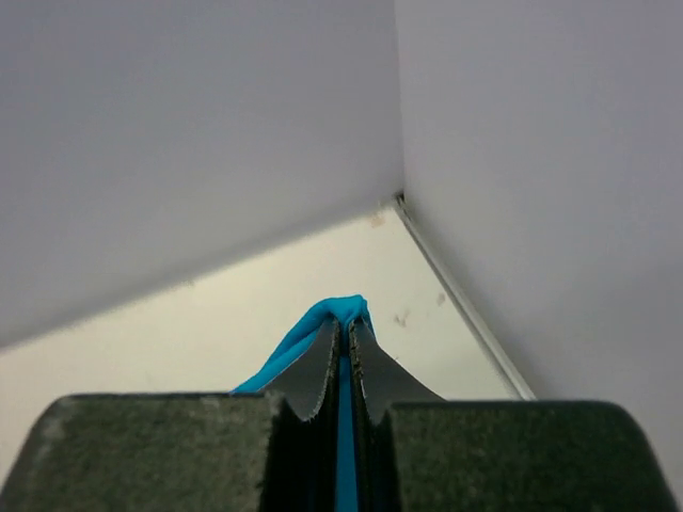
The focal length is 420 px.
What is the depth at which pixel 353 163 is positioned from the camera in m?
0.816

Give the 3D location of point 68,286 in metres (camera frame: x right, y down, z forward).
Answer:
(-0.526, 0.044, 0.777)

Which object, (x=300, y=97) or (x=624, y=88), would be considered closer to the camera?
(x=624, y=88)

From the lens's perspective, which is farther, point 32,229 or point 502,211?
point 32,229

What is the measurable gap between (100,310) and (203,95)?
1.631ft

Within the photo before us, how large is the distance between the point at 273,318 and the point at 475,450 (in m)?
0.758

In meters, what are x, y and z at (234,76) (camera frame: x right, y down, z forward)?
(-0.172, -0.276, 0.618)

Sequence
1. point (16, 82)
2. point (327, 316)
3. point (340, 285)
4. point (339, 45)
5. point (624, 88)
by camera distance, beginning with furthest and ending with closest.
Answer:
1. point (340, 285)
2. point (339, 45)
3. point (16, 82)
4. point (624, 88)
5. point (327, 316)

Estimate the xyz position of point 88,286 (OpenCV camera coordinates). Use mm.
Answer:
(-500, 45, 793)

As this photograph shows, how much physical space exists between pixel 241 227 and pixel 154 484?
82.8 cm

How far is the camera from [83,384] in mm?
741

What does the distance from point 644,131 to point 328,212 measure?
627mm

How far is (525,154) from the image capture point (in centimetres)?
47.3

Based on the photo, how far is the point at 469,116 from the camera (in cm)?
55.8

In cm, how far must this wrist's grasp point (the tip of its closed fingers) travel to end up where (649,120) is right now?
30.8

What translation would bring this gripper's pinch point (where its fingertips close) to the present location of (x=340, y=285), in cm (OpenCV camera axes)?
(-1.6, 2.5, 64.5)

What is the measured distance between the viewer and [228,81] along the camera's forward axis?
62.0 centimetres

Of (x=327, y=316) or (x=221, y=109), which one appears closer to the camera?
(x=327, y=316)

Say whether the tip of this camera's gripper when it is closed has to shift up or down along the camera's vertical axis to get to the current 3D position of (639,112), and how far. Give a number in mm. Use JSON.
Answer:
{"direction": "up", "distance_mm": 133}

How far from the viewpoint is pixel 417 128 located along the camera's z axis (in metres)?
0.732

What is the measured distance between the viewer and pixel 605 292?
433mm

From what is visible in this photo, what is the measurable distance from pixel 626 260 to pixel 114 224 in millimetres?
747

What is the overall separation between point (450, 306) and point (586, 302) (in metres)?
0.282

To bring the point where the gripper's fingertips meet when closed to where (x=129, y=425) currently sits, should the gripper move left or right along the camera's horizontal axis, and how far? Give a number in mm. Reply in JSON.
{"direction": "left", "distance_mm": 16}

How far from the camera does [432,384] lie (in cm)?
65.5

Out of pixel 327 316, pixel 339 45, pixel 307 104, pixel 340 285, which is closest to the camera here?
pixel 327 316

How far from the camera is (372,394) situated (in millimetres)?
79
